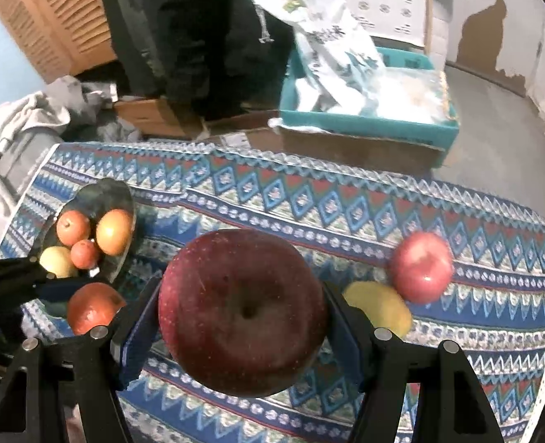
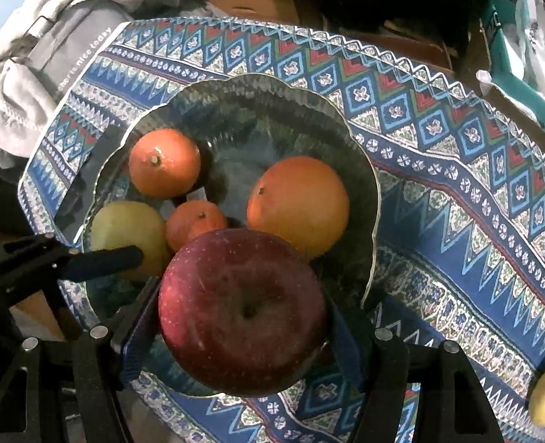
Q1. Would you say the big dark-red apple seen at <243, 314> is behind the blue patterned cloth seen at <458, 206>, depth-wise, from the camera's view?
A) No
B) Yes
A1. A) No

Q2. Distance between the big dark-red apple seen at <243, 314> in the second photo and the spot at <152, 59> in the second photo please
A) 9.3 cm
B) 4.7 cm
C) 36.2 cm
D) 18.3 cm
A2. C) 36.2 cm

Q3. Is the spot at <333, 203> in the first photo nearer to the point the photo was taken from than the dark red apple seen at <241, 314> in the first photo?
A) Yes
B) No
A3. B) No

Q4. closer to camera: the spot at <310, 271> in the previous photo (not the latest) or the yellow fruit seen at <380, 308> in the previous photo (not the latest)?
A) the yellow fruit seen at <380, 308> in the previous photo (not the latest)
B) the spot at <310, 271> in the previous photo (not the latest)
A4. B) the spot at <310, 271> in the previous photo (not the latest)

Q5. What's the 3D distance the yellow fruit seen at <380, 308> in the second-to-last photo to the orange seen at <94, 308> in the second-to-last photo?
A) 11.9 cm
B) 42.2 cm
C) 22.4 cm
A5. C) 22.4 cm

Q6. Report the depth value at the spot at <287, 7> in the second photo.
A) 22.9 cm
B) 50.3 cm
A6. B) 50.3 cm

